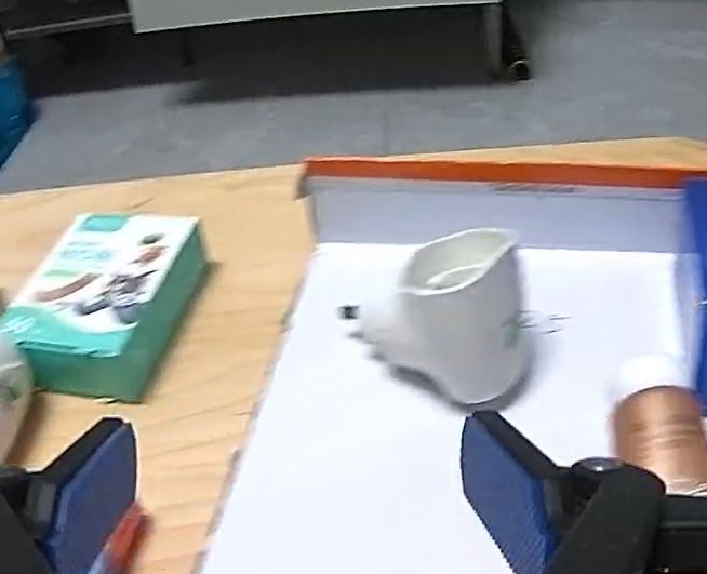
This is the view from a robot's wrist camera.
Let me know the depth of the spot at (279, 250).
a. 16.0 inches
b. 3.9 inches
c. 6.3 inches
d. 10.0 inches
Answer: a
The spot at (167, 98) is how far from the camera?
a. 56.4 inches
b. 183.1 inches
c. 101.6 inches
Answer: a
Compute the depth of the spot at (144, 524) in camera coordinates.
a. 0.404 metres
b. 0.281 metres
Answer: b
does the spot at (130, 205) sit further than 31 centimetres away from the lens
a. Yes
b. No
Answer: a
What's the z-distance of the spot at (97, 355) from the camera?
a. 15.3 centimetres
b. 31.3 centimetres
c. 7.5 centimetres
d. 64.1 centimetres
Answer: b
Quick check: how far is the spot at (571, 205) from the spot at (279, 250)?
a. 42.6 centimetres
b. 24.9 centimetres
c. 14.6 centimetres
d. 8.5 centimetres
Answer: c
